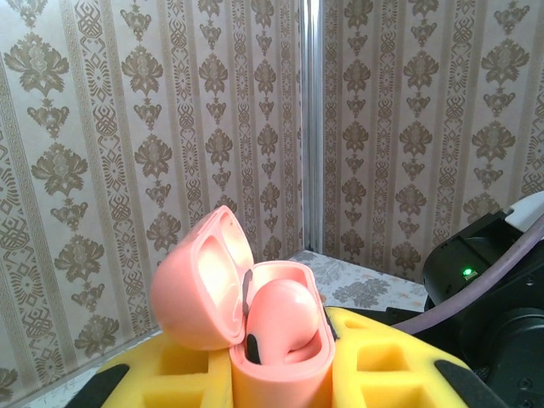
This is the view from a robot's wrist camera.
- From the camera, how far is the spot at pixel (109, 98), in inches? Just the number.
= 19.2
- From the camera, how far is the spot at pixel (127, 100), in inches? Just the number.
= 20.0
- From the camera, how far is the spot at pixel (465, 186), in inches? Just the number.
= 25.5
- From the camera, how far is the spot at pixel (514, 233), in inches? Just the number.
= 7.5
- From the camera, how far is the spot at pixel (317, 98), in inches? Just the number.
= 32.0
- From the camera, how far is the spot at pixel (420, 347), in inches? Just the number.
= 2.6
